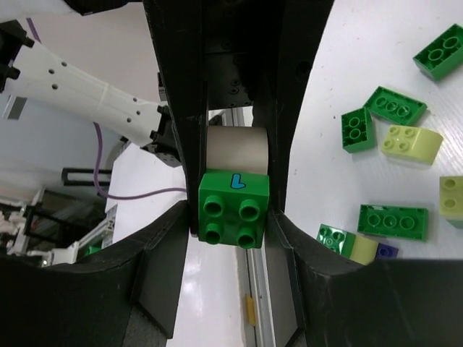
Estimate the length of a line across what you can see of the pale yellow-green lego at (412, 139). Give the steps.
Physical size ≈ 3.4 cm
Opposite edges: (409, 159), (415, 127)
Size in the image = √((415 − 409)² + (159 − 127)²) = 33 px
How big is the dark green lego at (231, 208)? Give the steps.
Physical size ≈ 3.5 cm
Opposite edges: (227, 243), (236, 172)
Size in the image = √((236 − 227)² + (243 − 172)²) = 72 px
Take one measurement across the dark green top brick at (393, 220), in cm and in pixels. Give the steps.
Physical size ≈ 3.0 cm
Opposite edges: (392, 236), (394, 207)
Size in the image = √((394 − 392)² + (236 − 207)²) = 29 px
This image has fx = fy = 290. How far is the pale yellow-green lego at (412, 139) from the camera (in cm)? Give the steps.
Depth = focal length × physical size ÷ size in the image = 290 × 3.4 ÷ 33 = 29.9 cm
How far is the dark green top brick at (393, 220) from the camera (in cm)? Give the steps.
Depth = focal length × physical size ÷ size in the image = 290 × 3.0 ÷ 29 = 30.0 cm
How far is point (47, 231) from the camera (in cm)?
208.3
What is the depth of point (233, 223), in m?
0.133
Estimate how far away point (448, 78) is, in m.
0.301
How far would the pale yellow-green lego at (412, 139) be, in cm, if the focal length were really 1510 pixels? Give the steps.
Depth = focal length × physical size ÷ size in the image = 1510 × 3.4 ÷ 33 = 155.6 cm
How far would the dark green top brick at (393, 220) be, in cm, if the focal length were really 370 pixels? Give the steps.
Depth = focal length × physical size ÷ size in the image = 370 × 3.0 ÷ 29 = 38.3 cm
